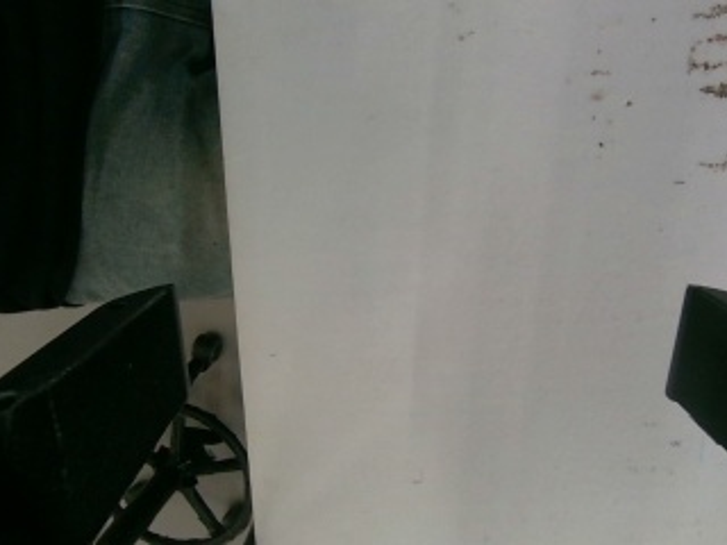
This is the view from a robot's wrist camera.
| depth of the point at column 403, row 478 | 11.0 in |
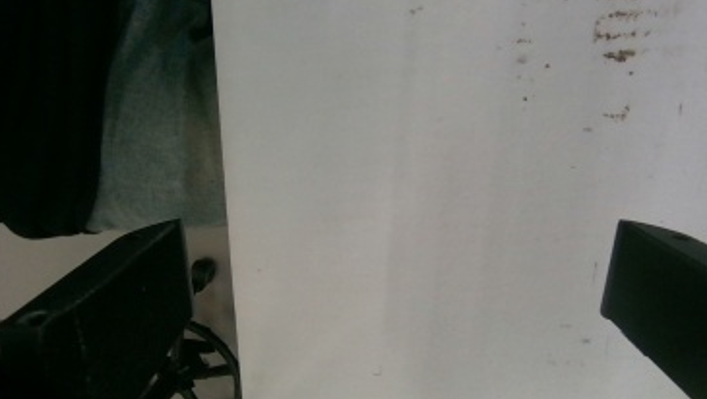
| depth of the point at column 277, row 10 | 10.0 in |
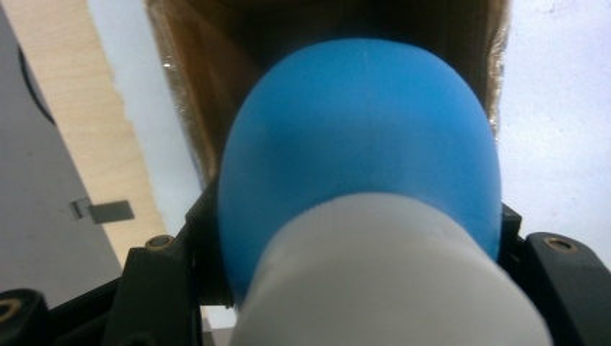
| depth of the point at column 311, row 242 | 2.5 in |
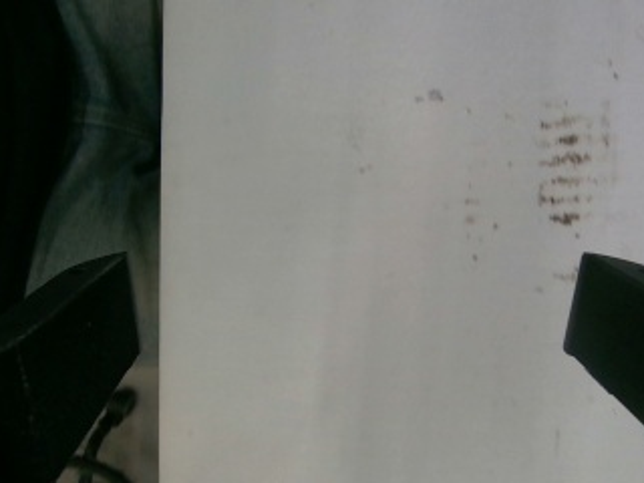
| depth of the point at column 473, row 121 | 10.1 in |
